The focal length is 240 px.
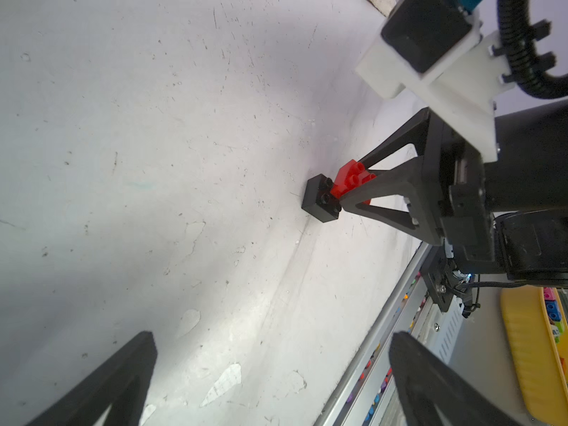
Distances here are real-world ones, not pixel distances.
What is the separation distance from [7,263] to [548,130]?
0.909 ft

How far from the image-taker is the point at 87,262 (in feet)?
0.418

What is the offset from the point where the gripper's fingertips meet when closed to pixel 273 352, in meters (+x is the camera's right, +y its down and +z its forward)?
(-0.005, 0.050, 0.088)

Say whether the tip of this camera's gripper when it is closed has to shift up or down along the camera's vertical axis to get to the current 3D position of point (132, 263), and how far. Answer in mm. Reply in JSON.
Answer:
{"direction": "up", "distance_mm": 21}

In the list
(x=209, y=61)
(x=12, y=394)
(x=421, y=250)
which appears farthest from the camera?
(x=421, y=250)

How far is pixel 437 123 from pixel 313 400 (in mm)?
218

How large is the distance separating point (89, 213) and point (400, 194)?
193 mm

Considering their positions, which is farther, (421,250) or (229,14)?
(421,250)

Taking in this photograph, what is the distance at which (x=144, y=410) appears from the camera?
13.0cm

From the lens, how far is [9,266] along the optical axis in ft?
0.360

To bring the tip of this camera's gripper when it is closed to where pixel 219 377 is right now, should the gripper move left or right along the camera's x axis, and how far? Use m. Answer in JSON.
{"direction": "left", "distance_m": 0.039}

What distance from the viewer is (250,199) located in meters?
0.198

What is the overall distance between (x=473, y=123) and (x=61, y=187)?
0.736ft

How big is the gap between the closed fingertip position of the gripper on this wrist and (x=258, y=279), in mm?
93

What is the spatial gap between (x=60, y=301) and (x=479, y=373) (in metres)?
0.528

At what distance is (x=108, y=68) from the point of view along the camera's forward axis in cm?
15.1

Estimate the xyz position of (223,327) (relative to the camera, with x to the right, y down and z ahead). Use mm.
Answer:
(-42, 74, 164)

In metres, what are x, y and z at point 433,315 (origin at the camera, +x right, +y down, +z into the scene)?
(0.203, 0.131, 0.335)

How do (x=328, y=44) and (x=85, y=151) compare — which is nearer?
(x=85, y=151)

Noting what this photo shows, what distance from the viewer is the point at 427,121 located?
0.586 feet

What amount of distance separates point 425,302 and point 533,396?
0.334m

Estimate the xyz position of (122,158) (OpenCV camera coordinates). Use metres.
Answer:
(-0.101, -0.032, 0.147)

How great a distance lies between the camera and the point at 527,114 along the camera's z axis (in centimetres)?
14.1

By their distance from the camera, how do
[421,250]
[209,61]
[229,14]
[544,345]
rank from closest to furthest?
[209,61] < [229,14] < [421,250] < [544,345]

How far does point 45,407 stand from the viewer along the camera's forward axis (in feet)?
0.357

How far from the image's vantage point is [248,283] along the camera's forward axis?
0.597 feet

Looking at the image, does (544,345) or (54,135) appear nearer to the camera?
(54,135)
